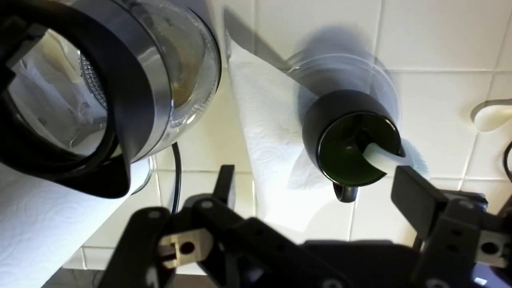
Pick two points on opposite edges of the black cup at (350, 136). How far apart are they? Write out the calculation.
Real size ~ 12.0 cm
Endpoints: (322, 96), (379, 179)
Size in the image = sqrt((379 - 322)**2 + (179 - 96)**2) = 101 px
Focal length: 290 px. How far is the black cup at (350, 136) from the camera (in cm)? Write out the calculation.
Distance = focal length * real size / size in the image = 290 * 12.0 / 101 = 34.5 cm
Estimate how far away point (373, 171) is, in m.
0.328
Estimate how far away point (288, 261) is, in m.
0.077
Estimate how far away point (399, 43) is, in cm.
37.1
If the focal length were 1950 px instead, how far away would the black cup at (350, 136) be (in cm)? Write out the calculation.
Distance = focal length * real size / size in the image = 1950 * 12.0 / 101 = 231.7 cm
